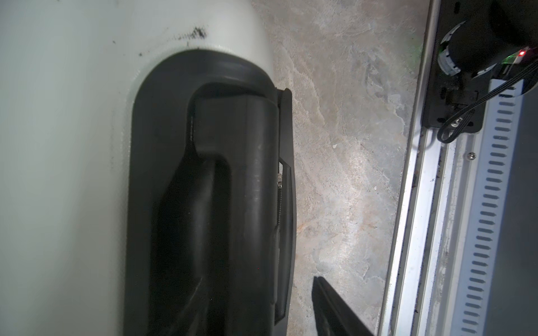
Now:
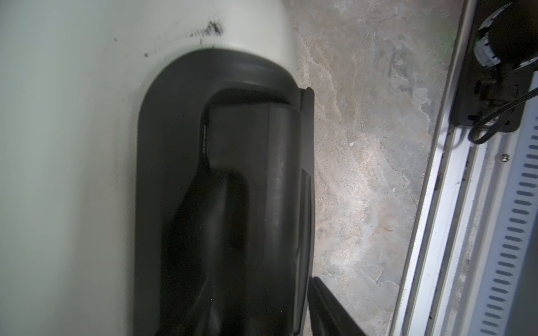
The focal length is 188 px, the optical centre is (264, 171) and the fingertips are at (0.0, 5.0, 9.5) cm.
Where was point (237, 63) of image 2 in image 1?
[219, 62]
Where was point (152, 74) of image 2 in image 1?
[146, 71]
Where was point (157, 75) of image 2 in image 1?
[150, 71]
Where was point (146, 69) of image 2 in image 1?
[141, 66]
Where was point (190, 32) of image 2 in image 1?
[178, 36]
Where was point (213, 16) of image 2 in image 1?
[198, 23]
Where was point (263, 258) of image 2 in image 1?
[244, 228]
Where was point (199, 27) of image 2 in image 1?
[186, 31]
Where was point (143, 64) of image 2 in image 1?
[137, 62]
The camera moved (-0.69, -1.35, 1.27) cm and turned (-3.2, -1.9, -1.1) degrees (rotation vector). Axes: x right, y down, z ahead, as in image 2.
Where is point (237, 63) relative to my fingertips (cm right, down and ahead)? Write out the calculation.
Same point in image 1: (219, 62)
Lens distortion: small, but non-square pixels can throw off triangulation
Estimated depth ≈ 8.5 cm
Right of the camera ≈ -1.2 cm
Down from the camera ≈ -4.6 cm
From the fingertips = (right, down, depth) - fingertips = (-1.2, -4.6, 8.5) - (0.0, 5.0, 9.5) = (-1.2, -9.6, -1.0) cm
Between the fingers? no
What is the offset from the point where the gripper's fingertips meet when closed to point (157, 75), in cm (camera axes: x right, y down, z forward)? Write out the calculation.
Same point in image 1: (150, 71)
Lens distortion: small, but non-square pixels can throw off triangulation
Estimated depth ≈ 8.7 cm
Right of the camera ≈ -4.9 cm
Down from the camera ≈ -4.2 cm
From the fingertips = (right, down, depth) - fingertips = (-4.9, -4.2, 8.7) - (0.0, 5.0, 9.5) = (-4.9, -9.2, -0.8) cm
Between the fingers? no
